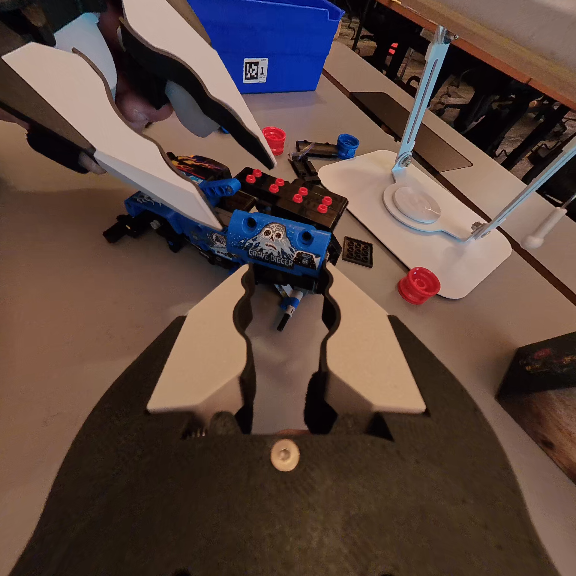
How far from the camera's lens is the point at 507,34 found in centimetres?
15.9

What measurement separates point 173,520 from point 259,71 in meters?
0.49

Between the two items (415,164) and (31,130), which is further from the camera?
(415,164)

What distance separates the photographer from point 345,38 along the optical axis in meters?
2.32

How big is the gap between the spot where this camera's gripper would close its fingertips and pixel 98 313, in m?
0.14

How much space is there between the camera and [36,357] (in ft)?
0.50

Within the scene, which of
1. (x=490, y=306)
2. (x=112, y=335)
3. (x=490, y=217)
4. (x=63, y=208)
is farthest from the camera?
(x=490, y=217)

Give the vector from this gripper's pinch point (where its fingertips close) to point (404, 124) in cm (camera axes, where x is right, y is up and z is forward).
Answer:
(21.3, 28.4, 29.0)

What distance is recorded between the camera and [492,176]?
401 mm

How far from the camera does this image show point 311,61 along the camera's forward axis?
39.6cm

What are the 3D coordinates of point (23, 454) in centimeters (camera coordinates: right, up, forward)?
(-14.2, -8.9, 13.0)

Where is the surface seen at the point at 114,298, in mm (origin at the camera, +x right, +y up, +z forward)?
(-131, -8, 183)

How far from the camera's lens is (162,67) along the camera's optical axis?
0.422ft

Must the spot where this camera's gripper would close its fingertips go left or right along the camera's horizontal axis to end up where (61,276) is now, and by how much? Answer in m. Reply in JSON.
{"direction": "left", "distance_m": 0.172}

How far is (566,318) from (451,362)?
6.72 inches

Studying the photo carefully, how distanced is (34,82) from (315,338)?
0.662 feet

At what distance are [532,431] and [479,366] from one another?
0.05 m

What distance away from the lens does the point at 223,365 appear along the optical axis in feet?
0.24

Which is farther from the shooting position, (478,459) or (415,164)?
(415,164)

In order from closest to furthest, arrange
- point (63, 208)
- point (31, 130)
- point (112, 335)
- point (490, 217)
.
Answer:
point (31, 130), point (112, 335), point (63, 208), point (490, 217)

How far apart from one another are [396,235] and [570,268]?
243 mm

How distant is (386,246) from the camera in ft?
0.86

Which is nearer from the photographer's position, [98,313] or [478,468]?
[478,468]

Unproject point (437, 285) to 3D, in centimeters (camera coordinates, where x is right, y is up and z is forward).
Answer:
(13.9, 0.2, 22.4)

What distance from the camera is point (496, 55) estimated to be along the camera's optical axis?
17.1 centimetres

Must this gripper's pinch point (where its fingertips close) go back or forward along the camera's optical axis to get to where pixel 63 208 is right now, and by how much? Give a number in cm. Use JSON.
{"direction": "forward", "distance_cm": 6.2}

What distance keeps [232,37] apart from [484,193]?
0.42 meters
